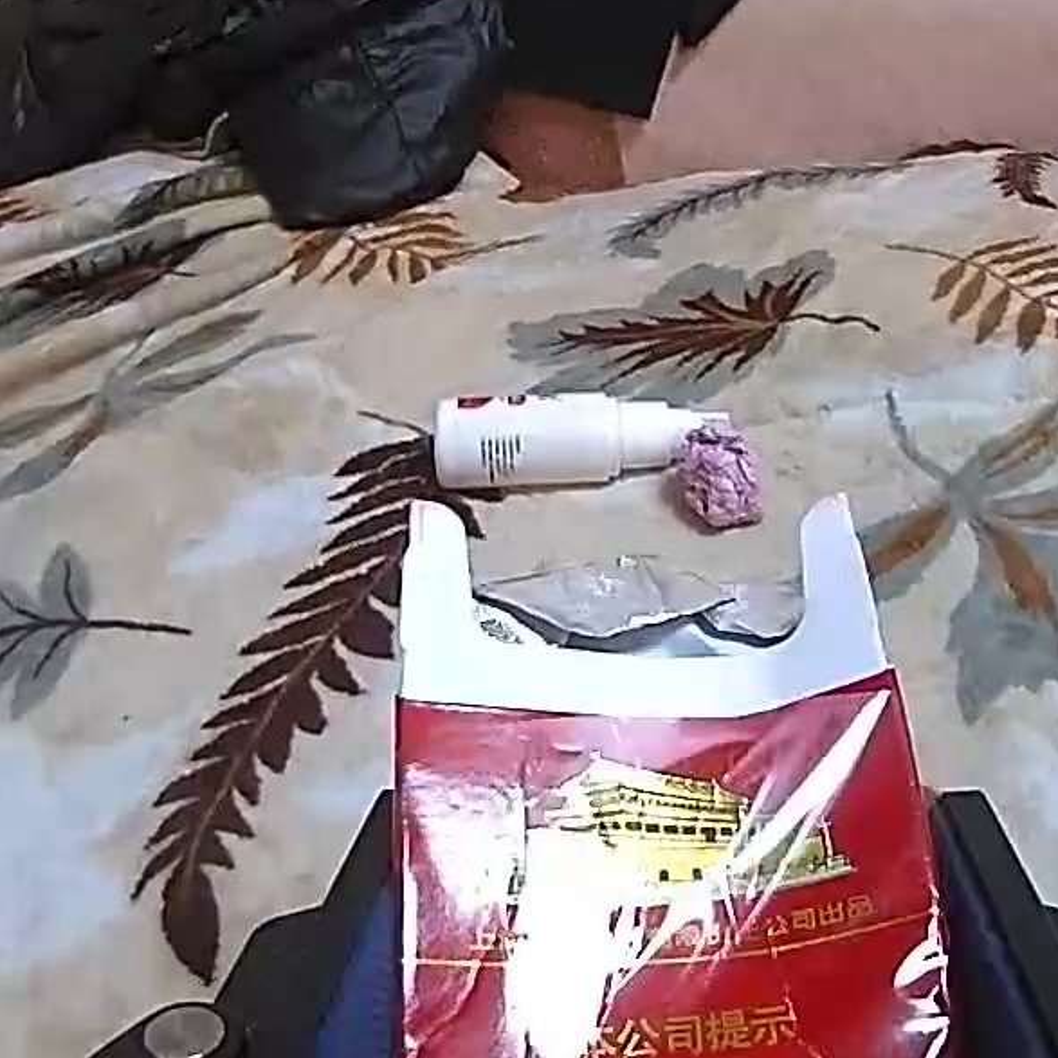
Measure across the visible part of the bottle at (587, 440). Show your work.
Real size ≈ 8.2 cm
Opposite edges: (435, 445), (684, 437)
Apparent size = √((684 − 435)² + (445 − 437)²) = 249 px
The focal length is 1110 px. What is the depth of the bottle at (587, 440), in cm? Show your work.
Distance = focal length × real size ÷ apparent size = 1110 × 8.2 ÷ 249 = 36.6 cm
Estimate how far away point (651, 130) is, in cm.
67.8
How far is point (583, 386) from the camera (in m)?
0.431
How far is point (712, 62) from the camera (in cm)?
66.7
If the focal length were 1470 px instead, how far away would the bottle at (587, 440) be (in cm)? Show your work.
Distance = focal length × real size ÷ apparent size = 1470 × 8.2 ÷ 249 = 48.4 cm
